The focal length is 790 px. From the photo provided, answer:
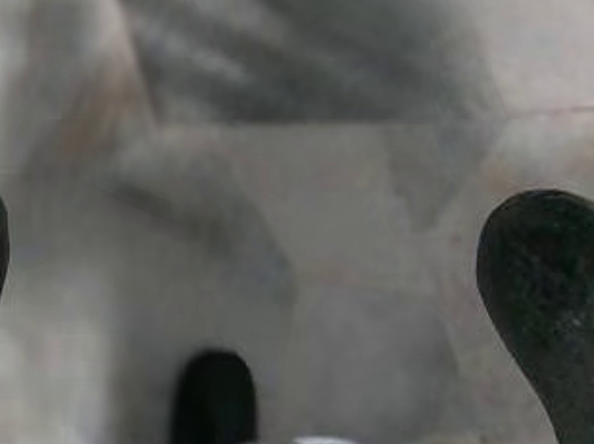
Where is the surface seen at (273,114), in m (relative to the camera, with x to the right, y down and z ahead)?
(-0.021, -0.097, 0.703)

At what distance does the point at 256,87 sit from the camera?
704 millimetres

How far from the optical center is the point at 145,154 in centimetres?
67.8

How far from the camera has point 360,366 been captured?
2.244 ft

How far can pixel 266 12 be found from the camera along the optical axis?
71.7cm

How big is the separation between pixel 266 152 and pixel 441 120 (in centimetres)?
16.4

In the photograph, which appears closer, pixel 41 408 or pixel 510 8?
pixel 41 408

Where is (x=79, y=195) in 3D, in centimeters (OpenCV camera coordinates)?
(-18.7, -2.3, 66.4)

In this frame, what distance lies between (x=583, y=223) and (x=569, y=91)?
713mm

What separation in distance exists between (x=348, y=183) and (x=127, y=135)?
200 millimetres

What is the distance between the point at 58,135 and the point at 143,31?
0.123 metres

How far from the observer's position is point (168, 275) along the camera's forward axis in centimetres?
66.7

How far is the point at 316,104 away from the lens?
71.1 centimetres

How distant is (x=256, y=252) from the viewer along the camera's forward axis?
683 mm

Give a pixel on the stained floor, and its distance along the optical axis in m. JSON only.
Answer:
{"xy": [243, 35], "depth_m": 0.709}

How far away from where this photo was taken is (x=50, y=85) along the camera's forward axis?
673 millimetres
